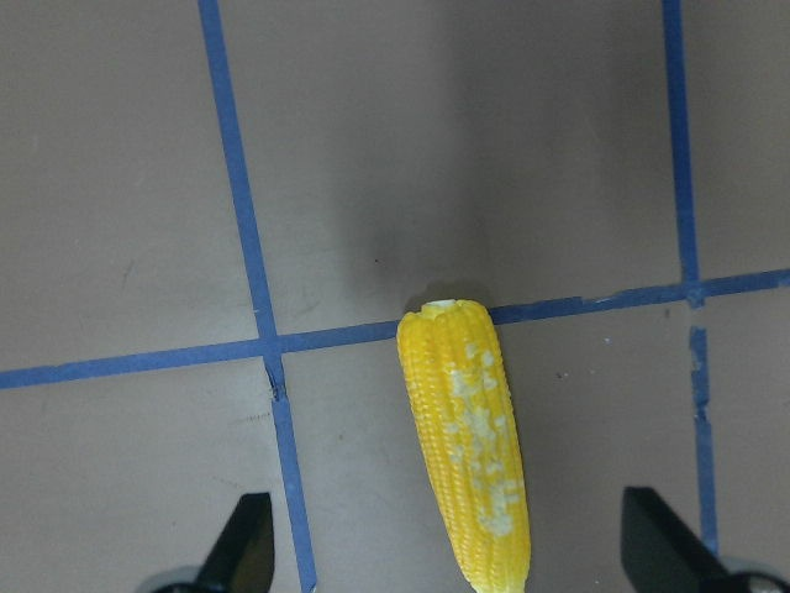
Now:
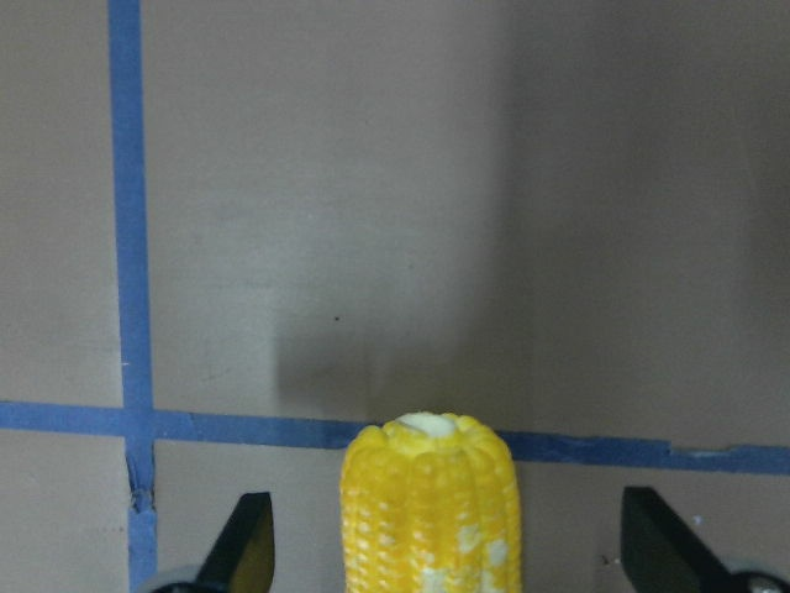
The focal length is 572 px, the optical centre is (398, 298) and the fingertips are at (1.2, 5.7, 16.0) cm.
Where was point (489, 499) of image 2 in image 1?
[478, 331]
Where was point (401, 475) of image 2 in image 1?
[430, 327]
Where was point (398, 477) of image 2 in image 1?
[428, 328]
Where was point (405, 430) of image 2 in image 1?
[427, 307]
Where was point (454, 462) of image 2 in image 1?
[457, 314]
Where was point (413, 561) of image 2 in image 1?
[445, 369]
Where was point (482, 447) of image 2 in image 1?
[470, 306]
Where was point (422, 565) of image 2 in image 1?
[450, 370]
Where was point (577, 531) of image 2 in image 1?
[538, 360]
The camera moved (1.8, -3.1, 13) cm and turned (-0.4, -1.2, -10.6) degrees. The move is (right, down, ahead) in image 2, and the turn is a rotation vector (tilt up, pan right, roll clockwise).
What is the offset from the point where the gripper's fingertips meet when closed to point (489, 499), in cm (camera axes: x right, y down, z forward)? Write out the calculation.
In image 1: (478, 331)
Lens distortion: small
Without the rotation = (478, 331) rotated by (0.4, 1.2, 10.6) degrees = (483, 342)
Disparity in y = 342 - 499 = -157 px
Pixels from centre = 342 - 298 = 44 px
Depth = (focal length × move down - pixels from centre × move ahead) / disparity = (572 × (-3.1) - 44 × 13) / (-157) = (-1773.2 - 572) / (-157) = -2345.2 / (-157) = 14.9 cm
Right of the camera = (x - centre x) × depth / focal length = (489 - 398) × 14.9 / 572 = 2.4 cm
Down from the camera = (y - centre y) × depth / focal length = (499 - 298) × 14.9 / 572 = 5.2 cm
From the fingertips = (right, down, depth) - fingertips = (2.4, 5.2, 14.9) - (1.2, 5.7, 16.0) = (1.2, -0.5, -1.1) cm
Is that point where the fingertips would close? yes
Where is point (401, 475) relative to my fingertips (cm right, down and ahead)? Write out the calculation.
In image 1: (430, 327)
Lens distortion: small
Without the rotation = (430, 327) rotated by (0.4, 1.2, 10.6) degrees = (436, 330)
Disparity in y = 330 - 475 = -145 px
Pixels from centre = 330 - 298 = 32 px
Depth = (focal length × move down - pixels from centre × move ahead) / disparity = (572 × (-3.1) - 32 × 13) / (-145) = (-1773.2 - 416) / (-145) = -2189.2 / (-145) = 15.1 cm
Right of the camera = (x - centre x) × depth / focal length = (401 - 398) × 15.1 / 572 = 0.1 cm
Down from the camera = (y - centre y) × depth / focal length = (475 - 298) × 15.1 / 572 = 4.7 cm
From the fingertips = (right, down, depth) - fingertips = (0.1, 4.7, 15.1) - (1.2, 5.7, 16.0) = (-1.1, -1.0, -0.9) cm
Is that point where the fingertips would close? maybe
